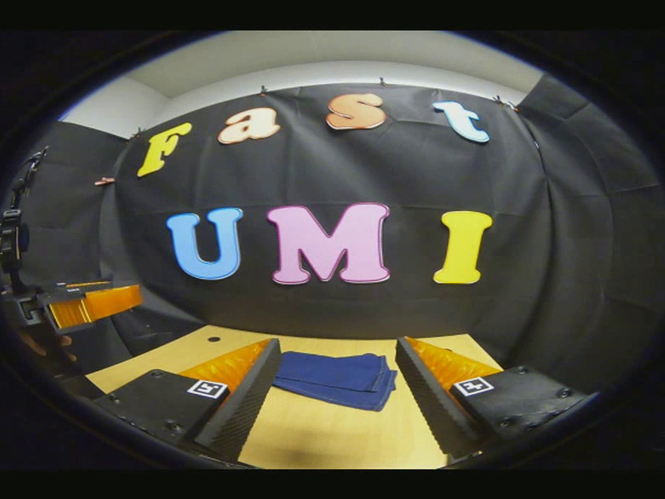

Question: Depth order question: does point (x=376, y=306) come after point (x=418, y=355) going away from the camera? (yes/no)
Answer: Yes

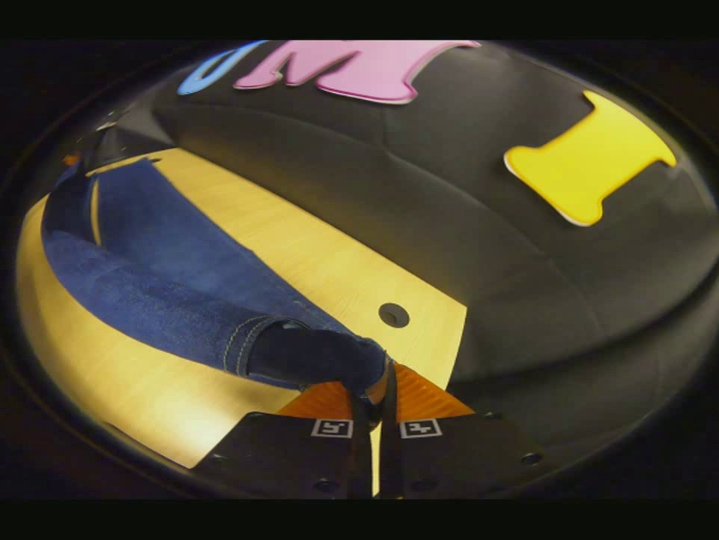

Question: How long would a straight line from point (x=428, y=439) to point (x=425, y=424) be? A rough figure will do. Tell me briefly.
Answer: Roughly 11mm.

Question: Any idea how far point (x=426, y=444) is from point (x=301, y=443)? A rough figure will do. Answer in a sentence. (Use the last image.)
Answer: The distance is about 42mm.

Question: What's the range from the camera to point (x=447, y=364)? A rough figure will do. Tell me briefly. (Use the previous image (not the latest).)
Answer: Depth: 86mm.

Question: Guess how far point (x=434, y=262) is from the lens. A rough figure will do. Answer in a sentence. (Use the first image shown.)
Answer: The camera is 599mm from point (x=434, y=262).

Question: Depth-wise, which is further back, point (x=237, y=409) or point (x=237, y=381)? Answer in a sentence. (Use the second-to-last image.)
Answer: Point (x=237, y=381) is farther.

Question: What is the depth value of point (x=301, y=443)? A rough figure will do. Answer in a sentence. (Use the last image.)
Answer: That's 51mm.

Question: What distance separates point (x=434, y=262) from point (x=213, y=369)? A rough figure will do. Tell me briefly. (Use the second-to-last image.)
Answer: Approximately 636mm.

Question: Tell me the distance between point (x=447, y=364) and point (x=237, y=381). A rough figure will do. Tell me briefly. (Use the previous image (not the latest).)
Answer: Approximately 108mm.

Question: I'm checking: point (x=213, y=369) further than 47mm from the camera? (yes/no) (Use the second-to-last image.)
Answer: Yes

